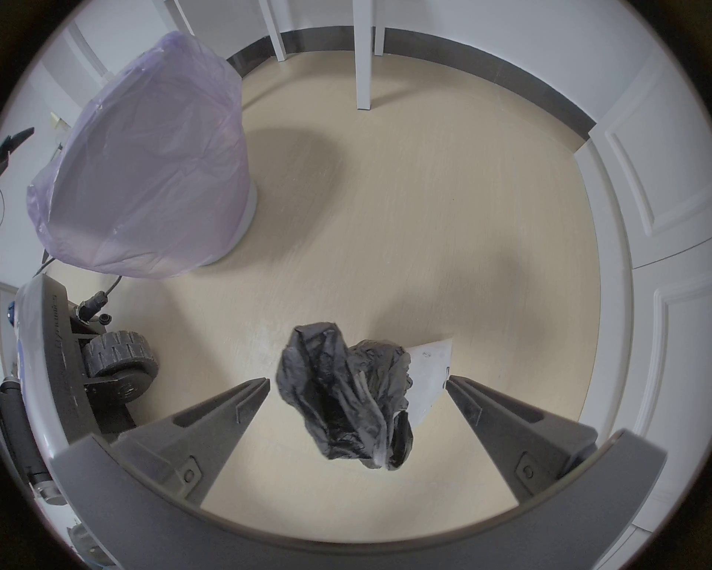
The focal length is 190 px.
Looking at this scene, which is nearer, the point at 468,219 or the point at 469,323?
the point at 469,323

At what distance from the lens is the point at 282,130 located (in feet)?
0.98

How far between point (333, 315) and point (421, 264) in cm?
12.8

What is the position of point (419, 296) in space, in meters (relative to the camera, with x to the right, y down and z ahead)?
(0.080, 0.014, 0.232)

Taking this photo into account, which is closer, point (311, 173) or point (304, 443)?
point (304, 443)

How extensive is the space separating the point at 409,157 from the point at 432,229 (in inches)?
5.37

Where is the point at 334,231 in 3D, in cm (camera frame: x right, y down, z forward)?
(-2.8, -7.2, 25.1)

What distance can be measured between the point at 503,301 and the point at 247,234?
0.38 metres

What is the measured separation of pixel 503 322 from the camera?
220 millimetres

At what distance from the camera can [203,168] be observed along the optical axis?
0.369 ft

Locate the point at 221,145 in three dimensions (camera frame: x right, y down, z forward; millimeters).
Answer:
(-113, -119, 119)

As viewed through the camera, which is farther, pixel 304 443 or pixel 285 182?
pixel 285 182

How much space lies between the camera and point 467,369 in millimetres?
211

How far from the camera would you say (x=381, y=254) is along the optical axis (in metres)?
0.24

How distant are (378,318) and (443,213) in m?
0.18

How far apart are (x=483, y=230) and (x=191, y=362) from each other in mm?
481

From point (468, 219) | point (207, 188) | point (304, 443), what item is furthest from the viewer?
point (468, 219)

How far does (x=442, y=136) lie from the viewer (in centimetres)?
28.1

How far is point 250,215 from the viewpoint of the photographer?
0.25 metres

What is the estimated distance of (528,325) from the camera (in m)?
0.22

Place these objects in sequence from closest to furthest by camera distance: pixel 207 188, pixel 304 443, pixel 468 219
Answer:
pixel 207 188
pixel 304 443
pixel 468 219

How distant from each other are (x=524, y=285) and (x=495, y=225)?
10.0 centimetres

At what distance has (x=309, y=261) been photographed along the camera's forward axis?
24.5cm
